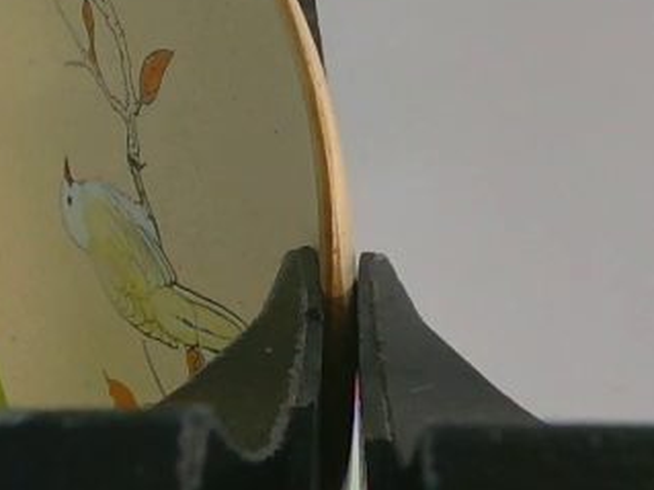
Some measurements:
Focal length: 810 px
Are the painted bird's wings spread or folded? Folded
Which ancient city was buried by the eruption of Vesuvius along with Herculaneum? Pompeii was buried by the eruption of Vesuvius in 79 AD.
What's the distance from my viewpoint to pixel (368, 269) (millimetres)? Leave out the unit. 130
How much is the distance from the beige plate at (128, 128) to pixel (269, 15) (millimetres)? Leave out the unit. 66
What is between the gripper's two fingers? The rim of a beige object painted with a bird is between the gripper's fingers.
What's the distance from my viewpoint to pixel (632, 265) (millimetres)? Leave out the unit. 519
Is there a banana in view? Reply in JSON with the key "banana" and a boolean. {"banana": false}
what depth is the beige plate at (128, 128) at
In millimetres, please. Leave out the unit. 198
